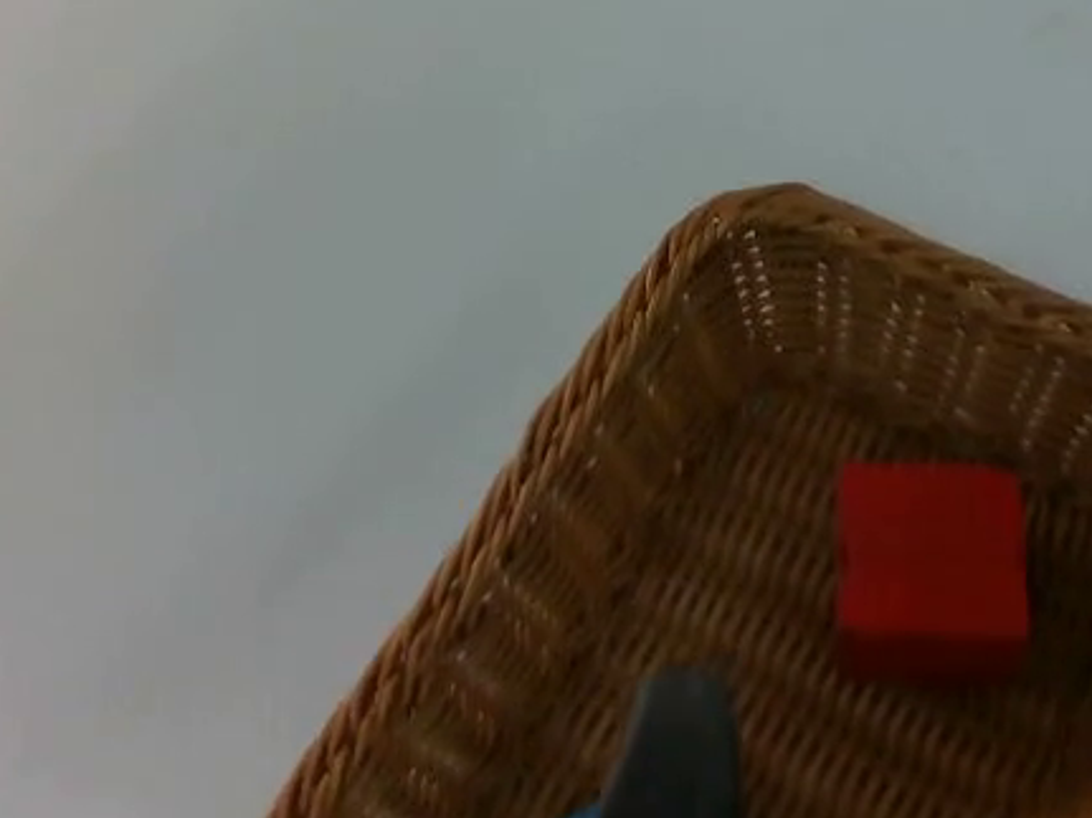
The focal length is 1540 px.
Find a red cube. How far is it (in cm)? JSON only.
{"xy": [931, 573], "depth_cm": 40.9}
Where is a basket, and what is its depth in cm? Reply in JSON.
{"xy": [573, 416], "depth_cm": 43.9}
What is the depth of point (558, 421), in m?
0.44
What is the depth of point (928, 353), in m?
0.47
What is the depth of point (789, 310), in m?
0.48
